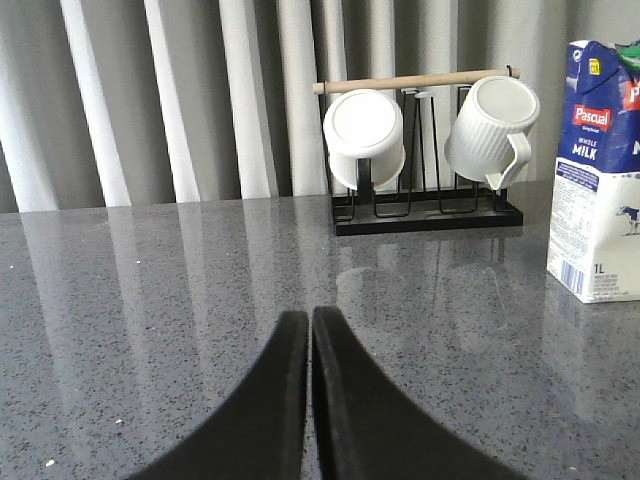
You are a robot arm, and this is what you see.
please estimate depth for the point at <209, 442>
Maybe 6.5 centimeters.

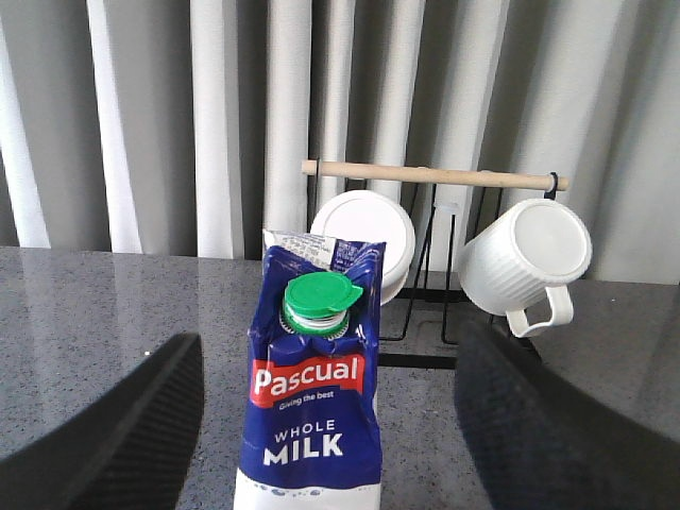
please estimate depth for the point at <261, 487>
Maybe 23.5 centimeters.

